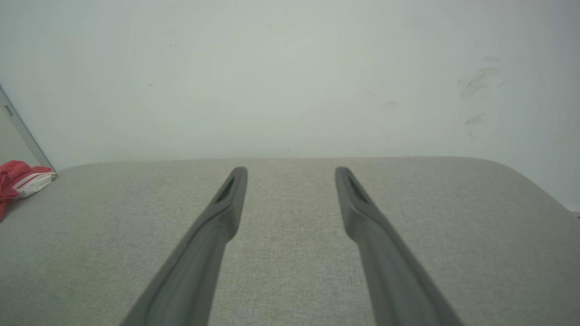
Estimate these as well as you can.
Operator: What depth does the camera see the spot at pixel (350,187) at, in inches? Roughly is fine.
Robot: 4 in
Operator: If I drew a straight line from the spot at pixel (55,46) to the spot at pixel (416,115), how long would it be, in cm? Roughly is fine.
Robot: 104 cm
